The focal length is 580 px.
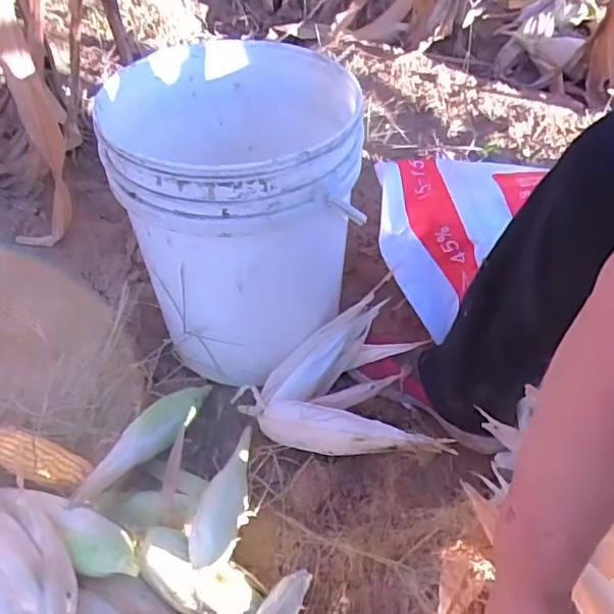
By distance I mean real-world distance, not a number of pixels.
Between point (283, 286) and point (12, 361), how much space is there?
16.42 inches

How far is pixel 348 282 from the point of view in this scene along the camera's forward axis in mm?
993

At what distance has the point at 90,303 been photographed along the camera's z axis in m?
0.88

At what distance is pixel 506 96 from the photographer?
1289 millimetres

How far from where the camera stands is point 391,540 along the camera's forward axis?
2.148ft

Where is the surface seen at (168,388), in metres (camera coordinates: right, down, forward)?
(-0.204, 0.120, 0.854)

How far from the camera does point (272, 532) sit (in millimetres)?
705

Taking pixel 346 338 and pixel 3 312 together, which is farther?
pixel 3 312

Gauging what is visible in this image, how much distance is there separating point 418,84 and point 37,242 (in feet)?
2.83

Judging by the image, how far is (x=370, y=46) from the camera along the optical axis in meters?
1.42

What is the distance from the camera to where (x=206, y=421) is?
83.9 cm

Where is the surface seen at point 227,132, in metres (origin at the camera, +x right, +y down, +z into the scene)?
(-0.115, -0.254, 0.841)

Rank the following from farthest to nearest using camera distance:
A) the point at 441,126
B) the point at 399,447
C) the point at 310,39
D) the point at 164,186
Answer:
1. the point at 310,39
2. the point at 441,126
3. the point at 399,447
4. the point at 164,186

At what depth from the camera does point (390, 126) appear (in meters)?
1.13

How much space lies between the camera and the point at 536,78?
1.44m

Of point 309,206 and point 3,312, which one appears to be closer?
point 309,206

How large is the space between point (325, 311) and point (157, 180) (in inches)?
11.87

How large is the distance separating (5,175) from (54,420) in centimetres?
50.0

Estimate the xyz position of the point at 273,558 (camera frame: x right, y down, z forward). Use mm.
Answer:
(-40, 300, 691)

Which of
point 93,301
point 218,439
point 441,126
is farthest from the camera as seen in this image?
point 441,126

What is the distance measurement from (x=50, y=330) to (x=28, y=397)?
0.11m

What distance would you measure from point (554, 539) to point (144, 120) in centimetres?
67.4

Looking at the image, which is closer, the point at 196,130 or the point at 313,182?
the point at 313,182
